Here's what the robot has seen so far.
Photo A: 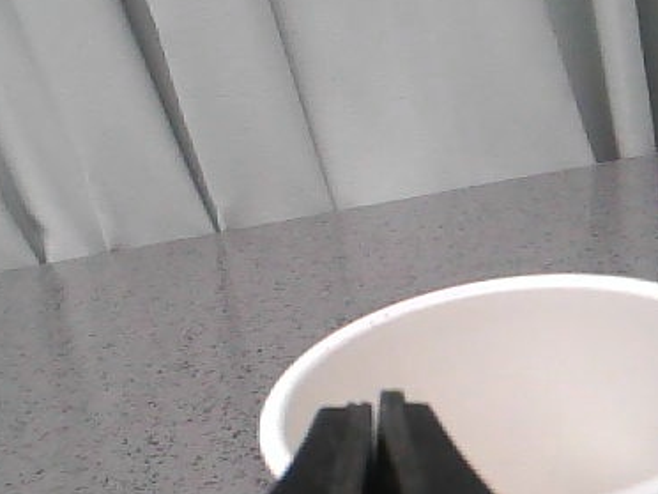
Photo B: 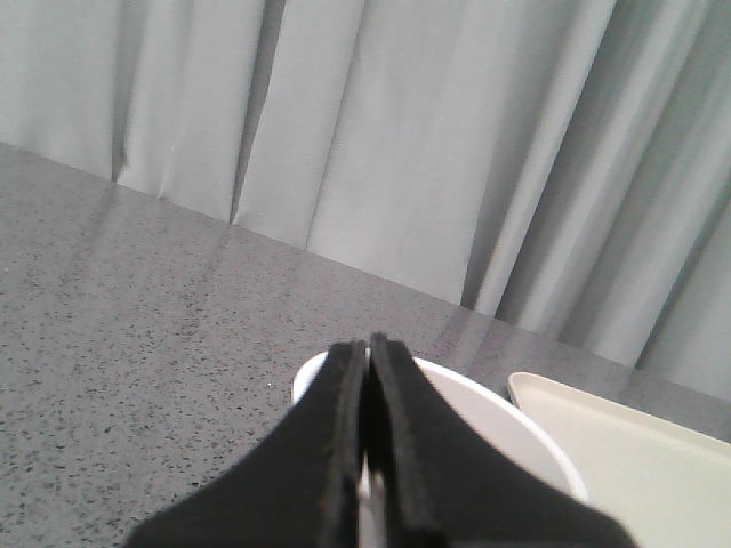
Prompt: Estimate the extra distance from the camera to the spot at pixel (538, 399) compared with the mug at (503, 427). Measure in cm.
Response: 24.5

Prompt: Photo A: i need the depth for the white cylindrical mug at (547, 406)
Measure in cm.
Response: 20.8

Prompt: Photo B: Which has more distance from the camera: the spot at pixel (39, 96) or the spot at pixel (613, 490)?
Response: spot at pixel (39, 96)

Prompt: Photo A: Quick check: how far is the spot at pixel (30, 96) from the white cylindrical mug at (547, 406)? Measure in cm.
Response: 52.8

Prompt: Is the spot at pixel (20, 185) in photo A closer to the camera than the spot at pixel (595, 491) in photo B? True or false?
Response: false

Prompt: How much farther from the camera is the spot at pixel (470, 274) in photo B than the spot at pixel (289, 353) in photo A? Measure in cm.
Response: 23.9

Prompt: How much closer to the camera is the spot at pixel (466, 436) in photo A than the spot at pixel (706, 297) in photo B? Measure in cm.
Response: 44.7

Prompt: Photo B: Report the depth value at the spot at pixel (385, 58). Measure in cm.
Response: 60.7

